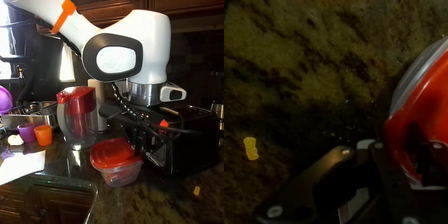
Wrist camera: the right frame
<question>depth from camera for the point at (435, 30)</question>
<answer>around 234 millimeters</answer>
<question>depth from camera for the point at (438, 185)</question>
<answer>around 102 millimeters</answer>
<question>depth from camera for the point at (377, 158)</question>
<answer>around 111 millimeters</answer>
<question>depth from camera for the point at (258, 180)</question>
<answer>around 305 millimeters</answer>
